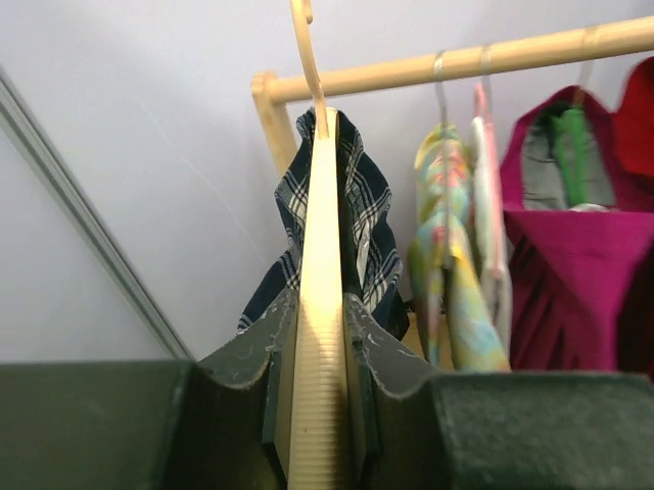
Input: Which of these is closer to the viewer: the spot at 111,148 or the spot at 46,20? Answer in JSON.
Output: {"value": "spot at 46,20"}
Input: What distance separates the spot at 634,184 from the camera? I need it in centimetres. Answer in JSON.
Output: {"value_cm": 42.5}
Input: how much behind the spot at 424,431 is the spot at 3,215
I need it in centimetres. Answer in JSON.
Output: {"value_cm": 43.8}
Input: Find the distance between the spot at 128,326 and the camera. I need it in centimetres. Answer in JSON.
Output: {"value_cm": 68.5}
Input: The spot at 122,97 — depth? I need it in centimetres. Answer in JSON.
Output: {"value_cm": 56.1}
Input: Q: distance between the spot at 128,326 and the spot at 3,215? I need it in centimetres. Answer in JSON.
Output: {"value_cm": 27.5}
